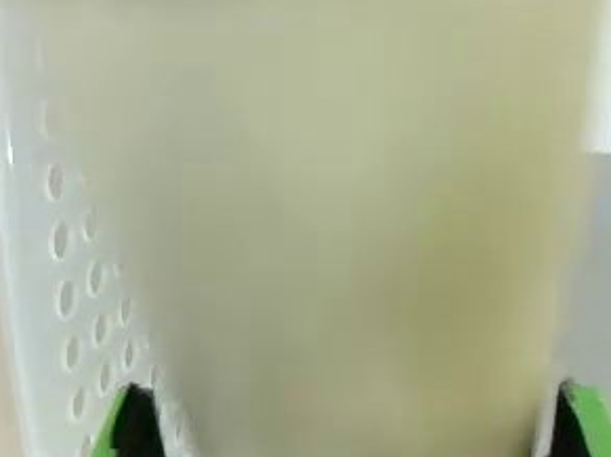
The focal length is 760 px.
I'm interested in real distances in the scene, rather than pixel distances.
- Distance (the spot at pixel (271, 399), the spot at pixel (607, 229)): 10.5 cm
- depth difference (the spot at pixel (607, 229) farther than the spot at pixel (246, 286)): 6.5 cm
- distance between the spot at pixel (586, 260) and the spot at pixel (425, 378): 8.3 cm
